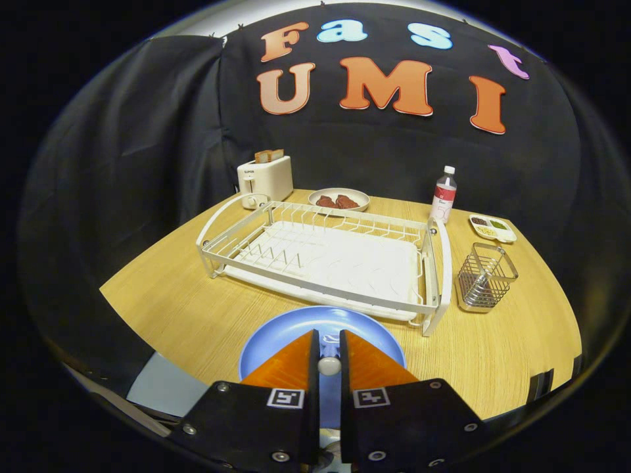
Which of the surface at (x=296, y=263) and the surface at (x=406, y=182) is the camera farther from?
the surface at (x=406, y=182)
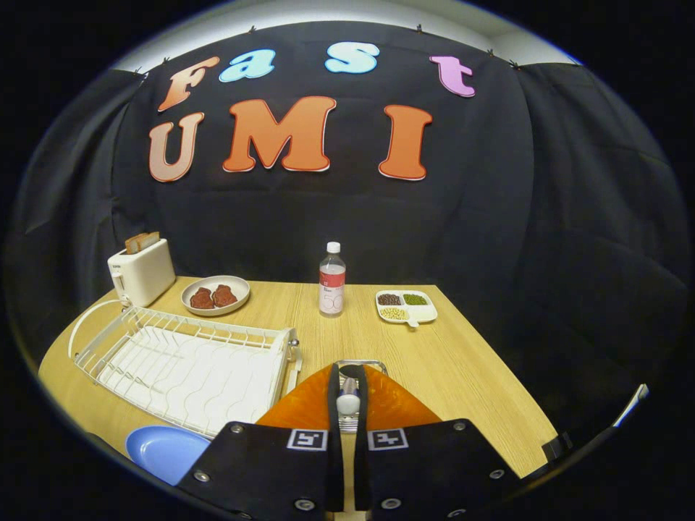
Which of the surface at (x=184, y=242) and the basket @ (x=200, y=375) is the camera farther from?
the surface at (x=184, y=242)
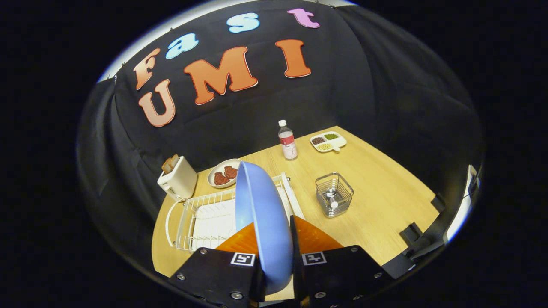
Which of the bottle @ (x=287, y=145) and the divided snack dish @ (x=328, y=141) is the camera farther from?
the divided snack dish
